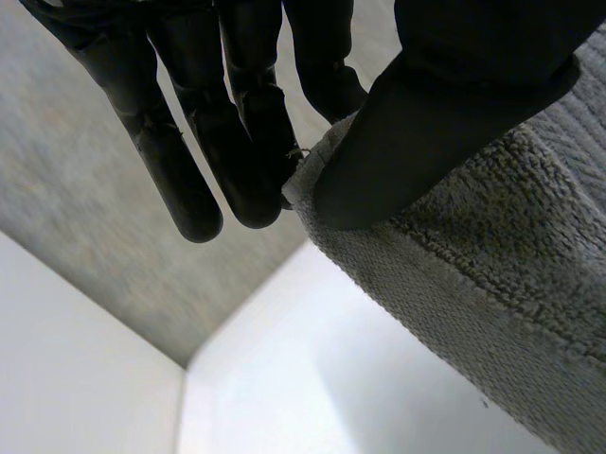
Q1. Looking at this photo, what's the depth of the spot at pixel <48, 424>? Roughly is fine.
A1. 37 centimetres.

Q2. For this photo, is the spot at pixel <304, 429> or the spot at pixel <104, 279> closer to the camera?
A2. The spot at pixel <304, 429>.

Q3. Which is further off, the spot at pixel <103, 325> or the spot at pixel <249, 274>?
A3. The spot at pixel <249, 274>.

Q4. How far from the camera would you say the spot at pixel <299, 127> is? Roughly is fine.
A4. 62 centimetres.

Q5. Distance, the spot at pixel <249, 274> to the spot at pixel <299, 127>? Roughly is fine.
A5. 27 centimetres.

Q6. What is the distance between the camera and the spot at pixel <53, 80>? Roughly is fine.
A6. 52 centimetres.

